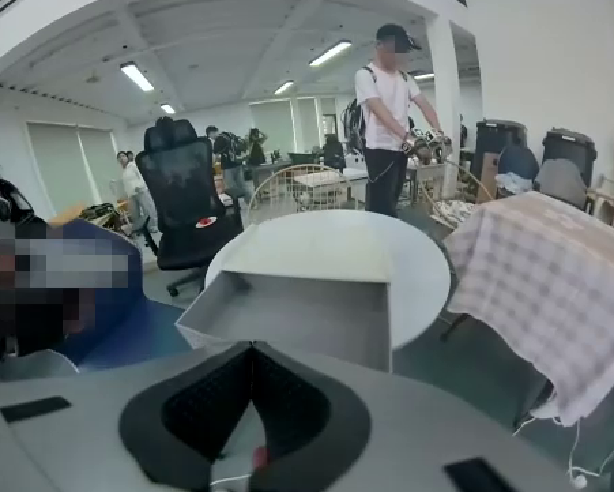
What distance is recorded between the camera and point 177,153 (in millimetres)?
1083

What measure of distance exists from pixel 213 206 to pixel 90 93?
4071mm

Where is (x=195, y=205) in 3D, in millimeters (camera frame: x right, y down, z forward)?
(-740, -280, 1227)

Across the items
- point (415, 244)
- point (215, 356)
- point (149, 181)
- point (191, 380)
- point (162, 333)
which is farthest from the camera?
point (149, 181)

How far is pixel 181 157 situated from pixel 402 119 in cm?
146.7

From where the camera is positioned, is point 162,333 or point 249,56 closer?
point 162,333

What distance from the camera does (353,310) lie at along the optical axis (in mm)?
283

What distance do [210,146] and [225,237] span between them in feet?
2.157

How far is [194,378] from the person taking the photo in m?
0.061

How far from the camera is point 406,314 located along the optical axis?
0.282 metres

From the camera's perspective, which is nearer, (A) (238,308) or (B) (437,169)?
(A) (238,308)

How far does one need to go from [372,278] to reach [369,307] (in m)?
0.051

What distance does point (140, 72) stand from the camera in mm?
1722

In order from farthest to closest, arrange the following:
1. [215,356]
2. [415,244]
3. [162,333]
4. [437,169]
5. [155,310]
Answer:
[437,169]
[155,310]
[162,333]
[415,244]
[215,356]

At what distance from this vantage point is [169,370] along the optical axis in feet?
0.197

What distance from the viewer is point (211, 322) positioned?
263 mm

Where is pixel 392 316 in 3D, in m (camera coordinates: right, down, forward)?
(0.122, 0.097, 0.281)

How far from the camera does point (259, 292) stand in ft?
1.049

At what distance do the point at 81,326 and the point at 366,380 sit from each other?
2.608 ft

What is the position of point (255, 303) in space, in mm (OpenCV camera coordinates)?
(-79, 91, 309)

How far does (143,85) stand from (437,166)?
454.5 cm

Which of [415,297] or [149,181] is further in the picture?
[149,181]

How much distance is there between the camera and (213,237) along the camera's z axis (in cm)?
106.9
